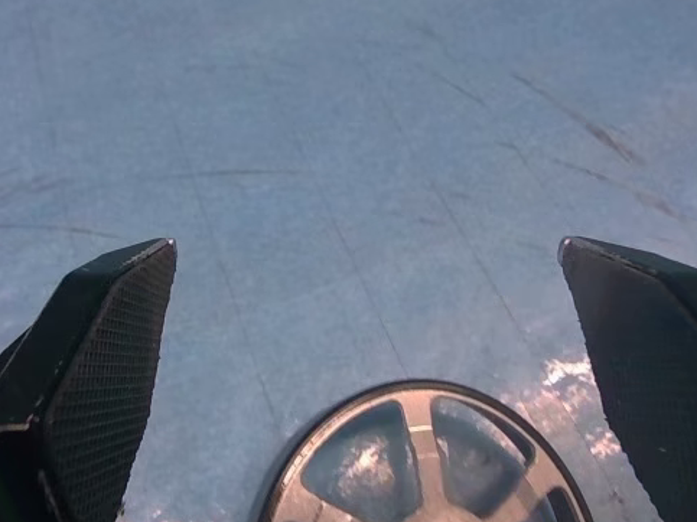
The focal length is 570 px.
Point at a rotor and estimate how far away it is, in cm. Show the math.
Position in the image: (424, 467)
Edges: (282, 458), (559, 458)
Span in pixels = 559 - 282 = 277 px
True span: about 7.7 cm
Distance = focal length * true span / span in pixels = 570 * 7.7 / 277 = 15.8 cm
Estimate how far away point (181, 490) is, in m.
0.167
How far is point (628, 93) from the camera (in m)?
0.241
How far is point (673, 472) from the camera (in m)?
0.073
